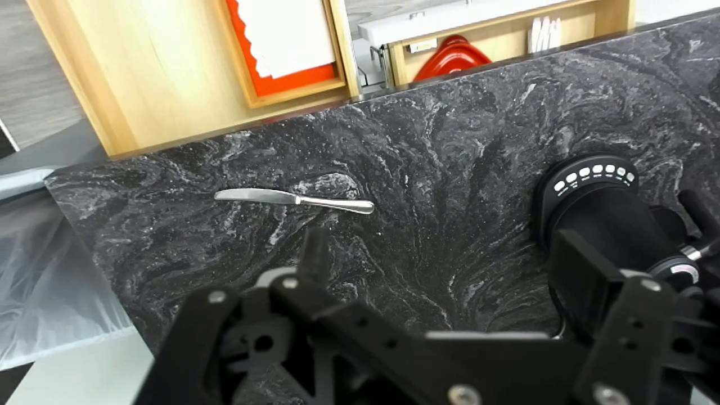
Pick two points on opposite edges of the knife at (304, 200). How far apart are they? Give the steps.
Actual size ≈ 22.7 cm
Edges: (217, 192), (374, 207)
Size in the image = √((374 - 217)² + (207 - 192)²) = 158 px
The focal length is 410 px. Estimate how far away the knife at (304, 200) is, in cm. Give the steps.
Depth = focal length × actual size / size in the image = 410 × 22.7 / 158 = 58.9 cm
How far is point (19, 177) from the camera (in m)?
0.688
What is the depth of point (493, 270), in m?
0.719
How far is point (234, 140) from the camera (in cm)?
55.1
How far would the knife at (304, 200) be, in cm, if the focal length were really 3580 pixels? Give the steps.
Depth = focal length × actual size / size in the image = 3580 × 22.7 / 158 = 514.3 cm
